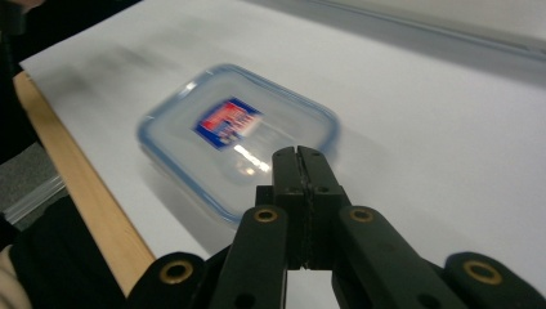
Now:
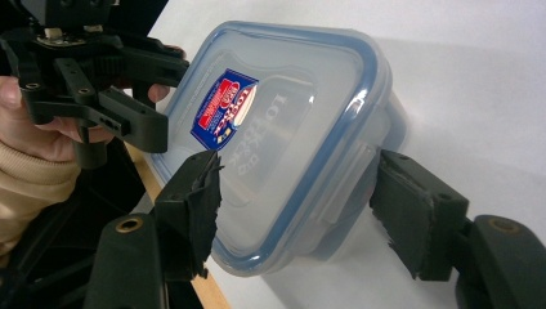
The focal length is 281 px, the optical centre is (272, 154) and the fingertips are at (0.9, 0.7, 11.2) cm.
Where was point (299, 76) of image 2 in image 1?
[291, 120]
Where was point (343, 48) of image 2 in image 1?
[318, 114]
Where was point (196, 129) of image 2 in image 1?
[199, 128]
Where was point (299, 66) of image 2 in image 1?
[292, 114]
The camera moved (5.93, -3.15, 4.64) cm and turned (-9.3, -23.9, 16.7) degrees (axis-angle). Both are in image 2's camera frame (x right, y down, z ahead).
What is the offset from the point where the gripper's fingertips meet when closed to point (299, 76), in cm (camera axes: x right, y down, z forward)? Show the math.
In image 1: (291, 120)
Lens distortion: small
With the camera's turn undone = (291, 120) rotated by (9.3, 23.9, -16.7) degrees = (401, 42)
Shift in x = 401 - 299 = 102 px
Pixels from centre = 401 - 272 = 129 px
Depth = (focal length * move right - pixels from centre * move ahead) / shift = (281 * 5.93 - 129 * 4.64) / 102 = (1666.33 - 598.56) / 102 = 1067.77 / 102 = 10.5 cm
Right of the camera = (x - centre x) * depth / focal length = (299 - 272) * 10.5 / 281 = 1.0 cm
Down from the camera = (y - centre y) * depth / focal length = (76 - 154) * 10.5 / 281 = -2.9 cm
Offset = (right, down, depth) - fingertips = (1.0, -2.9, 10.5) - (0.9, 0.7, 11.2) = (0.1, -3.6, -0.7) cm
Would the fingertips close on that exact spot? no
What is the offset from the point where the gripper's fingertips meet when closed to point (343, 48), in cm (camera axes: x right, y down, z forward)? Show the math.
In image 1: (318, 114)
Lens distortion: small
With the camera's turn undone = (318, 114) rotated by (9.3, 23.9, -16.7) degrees = (434, 21)
Shift in x = 434 - 343 = 91 px
Pixels from centre = 434 - 272 = 162 px
Depth = (focal length * move right - pixels from centre * move ahead) / shift = (281 * 5.93 - 162 * 4.64) / 91 = (1666.33 - 751.68) / 91 = 914.65 / 91 = 10.1 cm
Right of the camera = (x - centre x) * depth / focal length = (343 - 272) * 10.1 / 281 = 2.6 cm
Down from the camera = (y - centre y) * depth / focal length = (48 - 154) * 10.1 / 281 = -3.8 cm
Offset = (right, down, depth) - fingertips = (2.6, -3.8, 10.1) - (0.9, 0.7, 11.2) = (1.7, -4.5, -1.1) cm
Would the fingertips close on that exact spot? no
